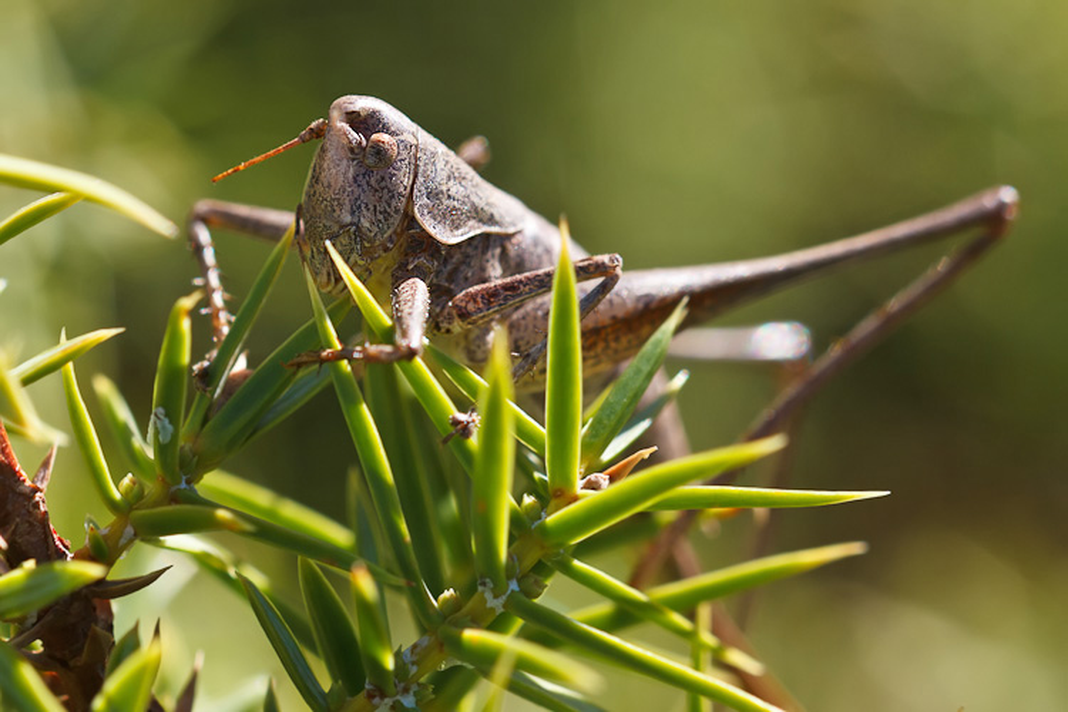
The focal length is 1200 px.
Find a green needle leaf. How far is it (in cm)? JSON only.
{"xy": [373, 464], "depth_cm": 4.1}
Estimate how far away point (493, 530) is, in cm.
3.8
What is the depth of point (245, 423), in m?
0.042
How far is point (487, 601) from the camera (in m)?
0.039
